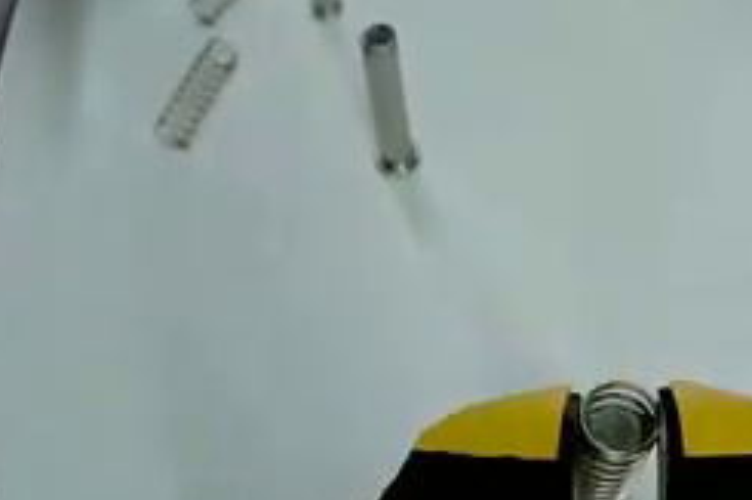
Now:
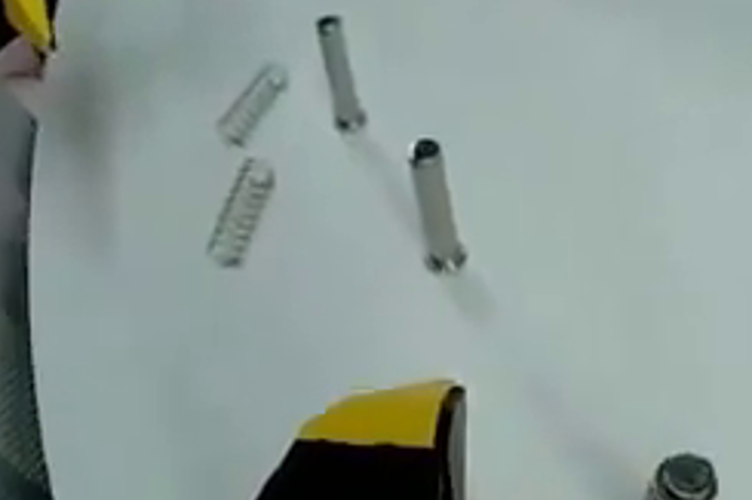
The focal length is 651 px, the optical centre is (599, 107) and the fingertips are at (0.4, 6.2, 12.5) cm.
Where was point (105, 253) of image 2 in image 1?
[65, 127]
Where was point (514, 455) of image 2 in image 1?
[441, 381]
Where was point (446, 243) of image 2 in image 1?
[399, 144]
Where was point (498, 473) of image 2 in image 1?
[433, 393]
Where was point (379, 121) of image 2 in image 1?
[355, 12]
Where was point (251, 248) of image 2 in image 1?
[200, 130]
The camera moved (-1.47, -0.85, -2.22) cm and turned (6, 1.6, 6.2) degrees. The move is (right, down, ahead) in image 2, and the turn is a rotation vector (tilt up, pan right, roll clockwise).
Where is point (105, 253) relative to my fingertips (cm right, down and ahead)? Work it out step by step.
In image 1: (65, 127)
Lens distortion: too large to triangulate
Depth by eye ~ 22.9 cm
Right of the camera ~ -22.6 cm
Down from the camera ~ 6.7 cm
Offset = (right, down, depth) - fingertips = (-22.6, 6.7, 22.9) - (0.4, 6.2, 12.5) = (-23.0, 0.5, 10.4) cm
Would the fingertips close on that exact spot? no
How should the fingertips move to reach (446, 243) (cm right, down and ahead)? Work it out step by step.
In image 1: (399, 144)
Lens distortion: small
With the camera's turn undone = (399, 144) rotated by (-6, -1.6, -6.2) degrees = (385, 237)
Parallax in x = 385 - 446 = -61 px
Pixels from centre = 385 - 599 = -214 px
Depth = (focal length * move right - pixels from centre * move ahead) / parallax = (651 * (-1.47) - (-214) * (-2.22)) / (-61) = (-956.97 - 475.08) / (-61) = -1432.05 / (-61) = 23.5 cm
Right of the camera ~ -5.7 cm
Down from the camera ~ 5.1 cm
Offset = (right, down, depth) - fingertips = (-5.7, 5.1, 23.5) - (0.4, 6.2, 12.5) = (-6.1, -1.1, 11.0) cm
Would the fingertips close on that exact spot? no
